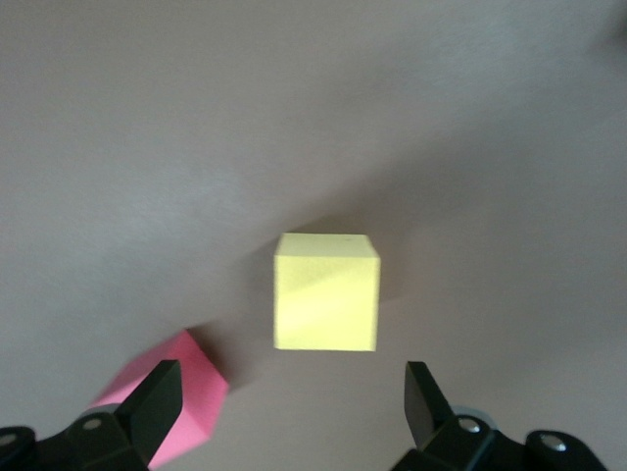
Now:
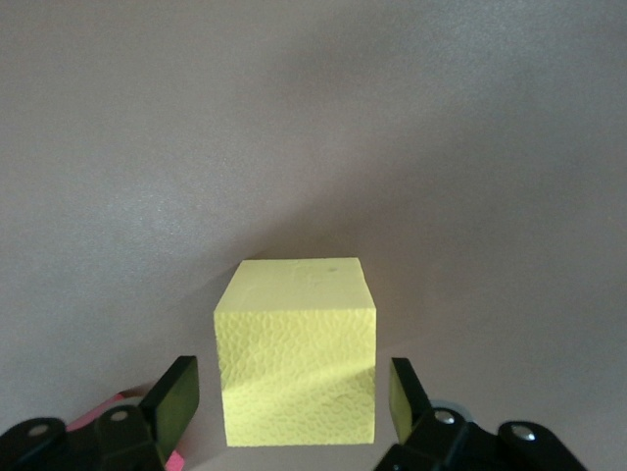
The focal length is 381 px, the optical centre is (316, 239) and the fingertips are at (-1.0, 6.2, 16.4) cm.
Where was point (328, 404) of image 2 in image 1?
[344, 321]
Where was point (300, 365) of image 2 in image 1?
[327, 293]
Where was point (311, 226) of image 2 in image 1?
[334, 210]
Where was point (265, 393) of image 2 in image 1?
[304, 311]
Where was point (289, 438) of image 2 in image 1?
[318, 343]
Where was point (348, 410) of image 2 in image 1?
[357, 326]
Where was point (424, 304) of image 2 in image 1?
[412, 270]
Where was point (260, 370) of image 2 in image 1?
[301, 295]
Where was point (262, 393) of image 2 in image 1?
[301, 311]
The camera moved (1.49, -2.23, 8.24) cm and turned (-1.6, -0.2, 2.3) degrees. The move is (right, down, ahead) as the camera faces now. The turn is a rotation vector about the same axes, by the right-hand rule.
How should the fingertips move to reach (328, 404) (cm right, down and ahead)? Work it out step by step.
Match in image 1: (344, 321)
Lens distortion: small
With the camera's turn undone = (344, 321) rotated by (1.6, 0.2, -2.3) degrees = (348, 309)
Shift in y = 309 - 404 = -95 px
Pixels from centre = 309 - 239 = 70 px
Depth = (focal length × move down - pixels from centre × move ahead) / shift = (381 × (-2.23) - 70 × 8.24) / (-95) = (-849.63 - 576.8) / (-95) = -1426.43 / (-95) = 15.0 cm
Right of the camera = (x - centre x) × depth / focal length = (328 - 316) × 15.0 / 381 = 0.5 cm
Down from the camera = (y - centre y) × depth / focal length = (404 - 239) × 15.0 / 381 = 6.5 cm
Offset = (right, down, depth) - fingertips = (0.5, 6.5, 15.0) - (-1.0, 6.2, 16.4) = (1.5, 0.3, -1.4) cm
Between the fingers? yes
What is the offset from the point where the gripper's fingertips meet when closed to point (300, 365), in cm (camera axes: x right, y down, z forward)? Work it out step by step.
Match in image 1: (327, 293)
Lens distortion: small
With the camera's turn undone = (327, 293) rotated by (1.6, 0.2, -2.3) degrees = (330, 282)
Shift in y = 282 - 365 = -83 px
Pixels from centre = 282 - 239 = 43 px
Depth = (focal length × move down - pixels from centre × move ahead) / shift = (381 × (-2.23) - 43 × 8.24) / (-83) = (-849.63 - 354.32) / (-83) = -1203.95 / (-83) = 14.5 cm
Right of the camera = (x - centre x) × depth / focal length = (300 - 316) × 14.5 / 381 = -0.6 cm
Down from the camera = (y - centre y) × depth / focal length = (365 - 239) × 14.5 / 381 = 4.8 cm
Offset = (right, down, depth) - fingertips = (-0.6, 4.8, 14.5) - (-1.0, 6.2, 16.4) = (0.4, -1.4, -1.9) cm
Between the fingers? maybe
